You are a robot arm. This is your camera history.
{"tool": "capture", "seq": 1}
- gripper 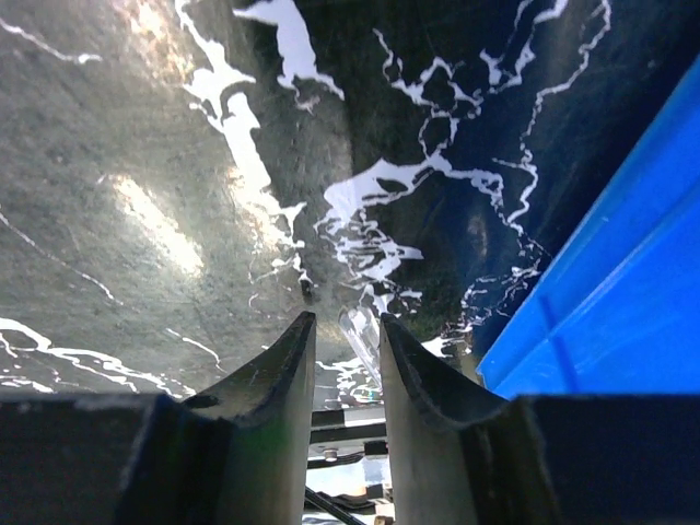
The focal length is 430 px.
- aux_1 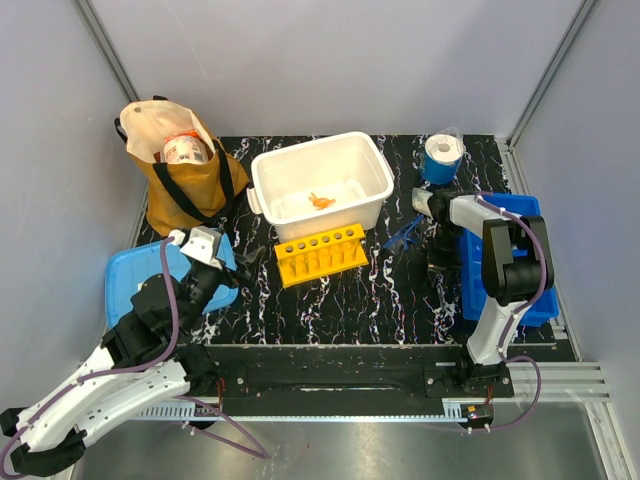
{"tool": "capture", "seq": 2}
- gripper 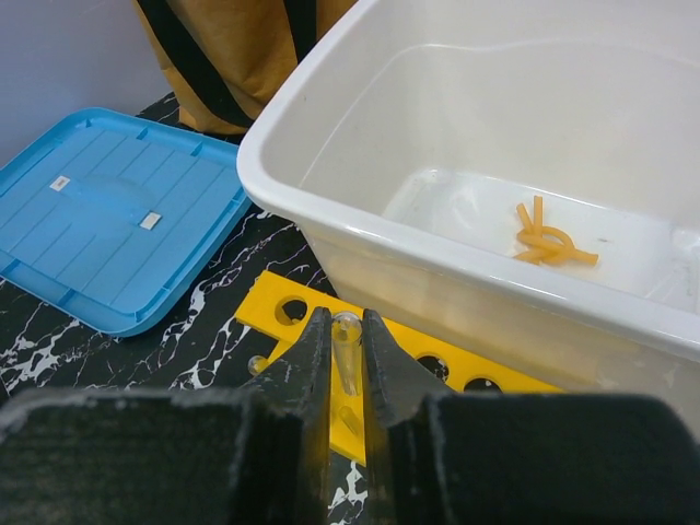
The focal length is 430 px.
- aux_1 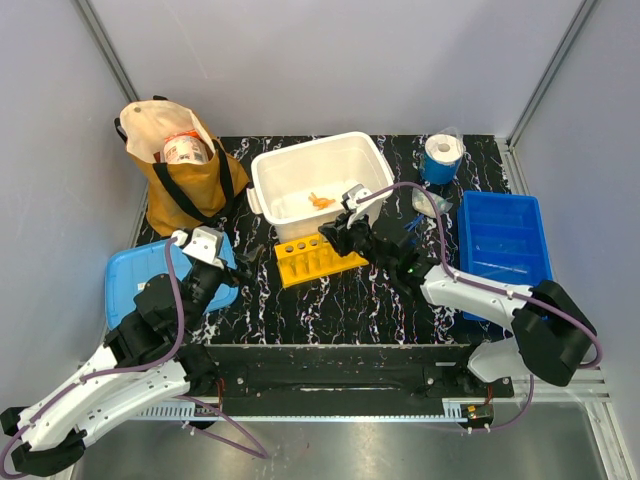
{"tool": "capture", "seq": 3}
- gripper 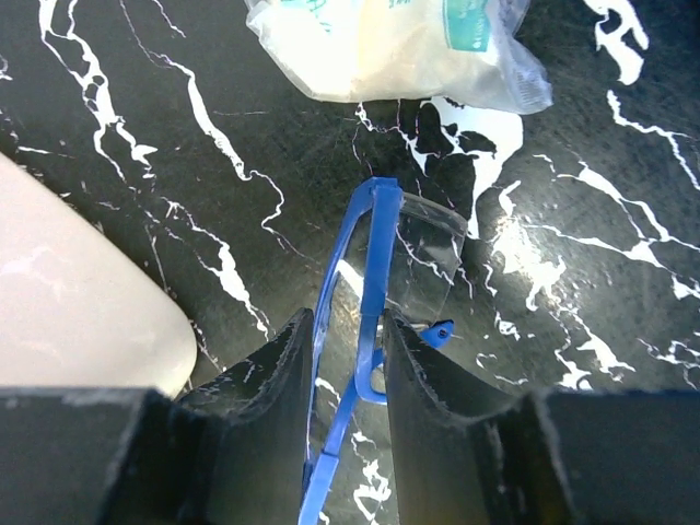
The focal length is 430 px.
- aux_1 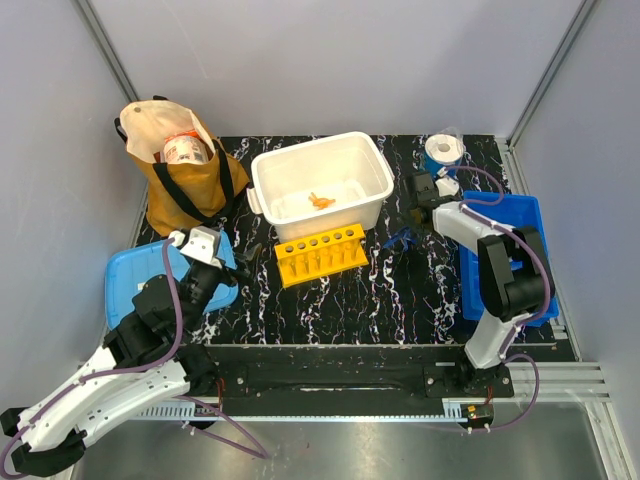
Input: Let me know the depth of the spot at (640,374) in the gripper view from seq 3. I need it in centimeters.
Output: 16.9
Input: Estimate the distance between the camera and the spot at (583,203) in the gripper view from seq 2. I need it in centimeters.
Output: 38.3
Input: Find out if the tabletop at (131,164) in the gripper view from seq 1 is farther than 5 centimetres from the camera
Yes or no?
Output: Yes
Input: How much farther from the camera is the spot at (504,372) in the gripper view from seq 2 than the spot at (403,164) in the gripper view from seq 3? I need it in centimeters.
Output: 6.5
